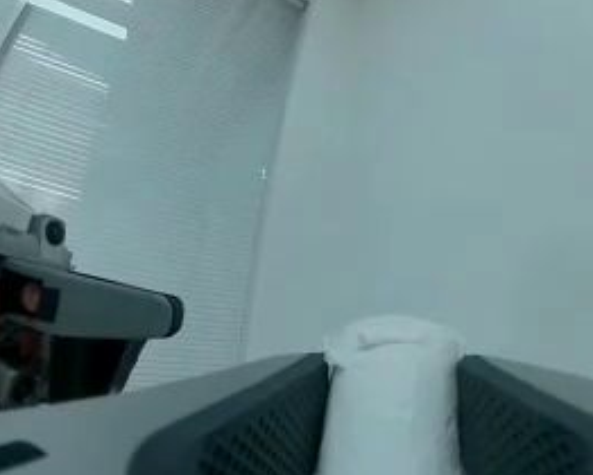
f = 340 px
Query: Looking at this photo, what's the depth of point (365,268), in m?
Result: About 1.20 m from the camera.
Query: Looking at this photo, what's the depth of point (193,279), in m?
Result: About 1.27 m from the camera.
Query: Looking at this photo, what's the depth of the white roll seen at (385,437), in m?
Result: About 0.08 m from the camera.
